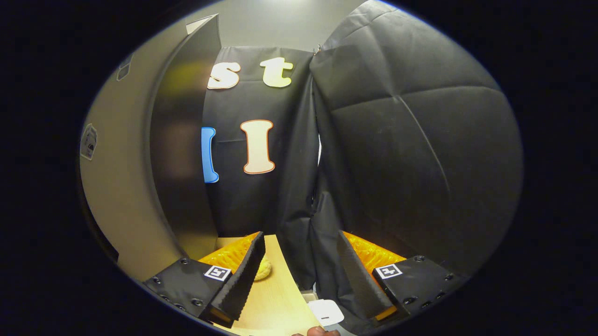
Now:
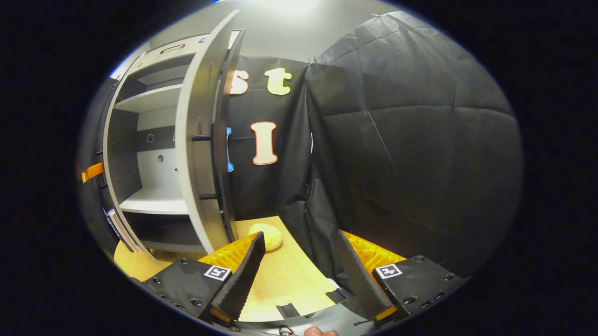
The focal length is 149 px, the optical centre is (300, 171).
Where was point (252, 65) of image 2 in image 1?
[245, 56]
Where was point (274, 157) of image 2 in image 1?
[271, 165]
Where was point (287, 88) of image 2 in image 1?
[287, 80]
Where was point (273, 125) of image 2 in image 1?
[268, 124]
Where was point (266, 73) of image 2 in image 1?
[262, 64]
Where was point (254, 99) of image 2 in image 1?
[247, 94]
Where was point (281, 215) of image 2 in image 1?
[279, 233]
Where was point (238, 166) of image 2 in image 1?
[224, 175]
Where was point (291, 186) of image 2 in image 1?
[293, 200]
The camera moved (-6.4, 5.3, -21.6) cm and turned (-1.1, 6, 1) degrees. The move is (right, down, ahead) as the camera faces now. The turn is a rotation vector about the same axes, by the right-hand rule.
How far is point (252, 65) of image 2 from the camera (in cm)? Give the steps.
Same point in image 1: (245, 56)
Lens distortion: too large to triangulate
Depth ≈ 75.6 cm
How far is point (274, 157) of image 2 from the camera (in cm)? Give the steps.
Same point in image 1: (271, 165)
Lens distortion: small
Without the rotation = (271, 165) rotated by (1.1, -6, -1) degrees = (254, 163)
Disparity in x = 254 − 274 = -20 px
Pixels from centre = 254 − 300 = -46 px
Depth = (focal length × move right − pixels from centre × move ahead) ÷ disparity = (149 × (-6.4) − (-46) × (-21.6)) ÷ (-20) = (-953.6 − 993.6) ÷ (-20) = -1947.2 ÷ (-20) = 97.4 cm
